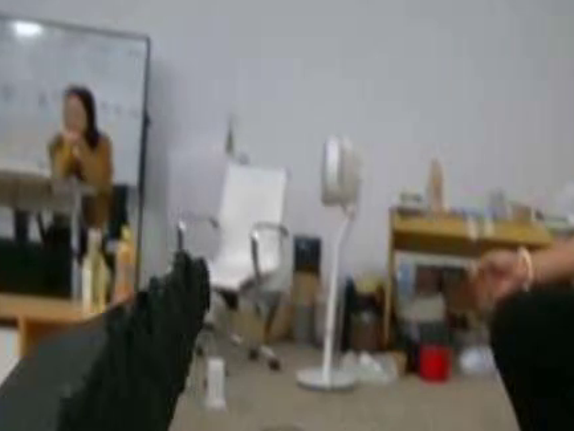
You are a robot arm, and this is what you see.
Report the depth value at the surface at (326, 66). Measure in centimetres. 529.2 centimetres.
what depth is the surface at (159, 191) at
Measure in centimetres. 551.7 centimetres.
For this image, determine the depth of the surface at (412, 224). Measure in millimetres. 4256 millimetres.
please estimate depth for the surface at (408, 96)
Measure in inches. 201.8 inches.
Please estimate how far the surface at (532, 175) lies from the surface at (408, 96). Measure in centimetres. 109.2 centimetres.
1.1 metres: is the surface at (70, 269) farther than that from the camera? Yes.
